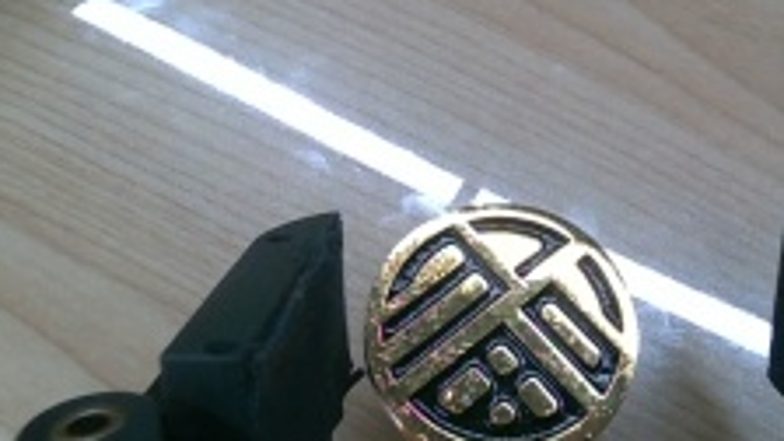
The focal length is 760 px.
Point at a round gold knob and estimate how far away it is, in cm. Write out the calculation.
Location: (498, 341)
Endpoints: (365, 339), (635, 339)
Size in pixels = 635 − 365 = 270 px
True size ≈ 3.2 cm
Distance from the camera = focal length × true size / size in pixels = 760 × 3.2 / 270 = 9.0 cm
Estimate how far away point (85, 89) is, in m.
0.14
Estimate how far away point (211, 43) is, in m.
0.14
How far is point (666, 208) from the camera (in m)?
0.13
